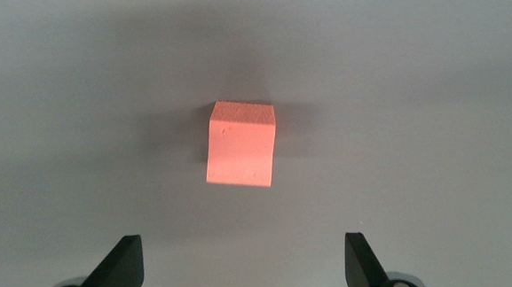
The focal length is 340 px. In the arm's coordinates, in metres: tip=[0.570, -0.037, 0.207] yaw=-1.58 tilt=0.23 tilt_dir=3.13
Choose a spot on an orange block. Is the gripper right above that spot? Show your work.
Orange block: at (241, 127)
Going straight down, the gripper lands at: (252, 116)
Gap right in the picture ~ -0.010 m
Gap up in the picture ~ -0.006 m
Picture right, in the arm's axes = (cos(yaw), sin(yaw)) = (cos(-1.58), sin(-1.58)) = (-0.009, -1.000)
Picture up, in the arm's axes = (-sin(yaw), cos(yaw)) = (1.000, -0.009)
Move = gap right * picture right + gap up * picture up = -0.010 * (-0.009, -1.000) + (-0.006) * (1.000, -0.009) = (-0.006, 0.010) m
Goal = tip + move = (0.570, -0.037) + (-0.006, 0.010) = (0.564, -0.027) m
Length of the move = sqrt((-0.006)**2 + 0.010**2) = 0.012 m
Lined up (within 0.02 m)? 0.012 < 0.02, so yes
